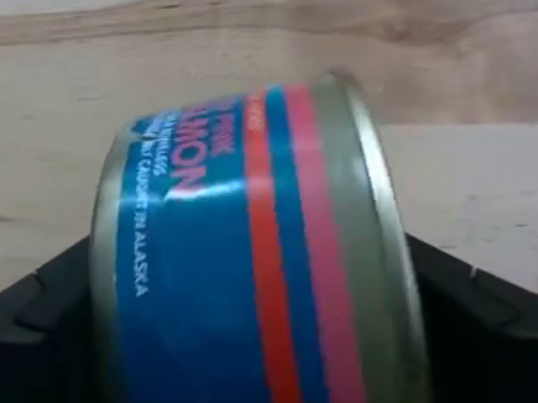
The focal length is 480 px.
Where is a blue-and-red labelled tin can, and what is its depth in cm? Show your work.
Pixel: (256, 291)
Edges: (93, 280), (405, 243)
Size in the image = √((405 - 93)² + (280 - 243)²) = 314 px
Physical size ≈ 4.5 cm
Distance from the camera = focal length × physical size / size in the image = 480 × 4.5 / 314 = 6.9 cm
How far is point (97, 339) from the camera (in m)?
0.069
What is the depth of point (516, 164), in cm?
13.6
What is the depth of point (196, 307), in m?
0.064
